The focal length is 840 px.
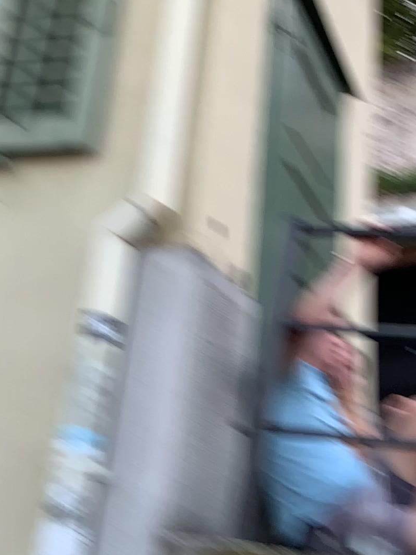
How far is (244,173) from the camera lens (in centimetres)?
277

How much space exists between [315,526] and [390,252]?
32.9 inches

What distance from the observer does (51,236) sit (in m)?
2.59

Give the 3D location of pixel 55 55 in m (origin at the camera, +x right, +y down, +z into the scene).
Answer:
(-0.51, -0.75, 2.83)

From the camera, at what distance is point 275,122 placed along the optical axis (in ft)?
10.2

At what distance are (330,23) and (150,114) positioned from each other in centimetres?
162

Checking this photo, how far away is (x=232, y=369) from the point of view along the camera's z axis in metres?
2.51

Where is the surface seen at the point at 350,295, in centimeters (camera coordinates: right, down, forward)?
(42, 5, 248)

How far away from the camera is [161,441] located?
2.20 metres

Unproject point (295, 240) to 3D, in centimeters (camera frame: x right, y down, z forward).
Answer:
(27, -11, 255)

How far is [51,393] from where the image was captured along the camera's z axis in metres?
2.39

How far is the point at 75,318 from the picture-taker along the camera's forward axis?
95.8 inches

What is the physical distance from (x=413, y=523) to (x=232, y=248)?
3.14ft

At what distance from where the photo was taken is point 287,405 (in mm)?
2610

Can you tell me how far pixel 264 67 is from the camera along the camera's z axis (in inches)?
120
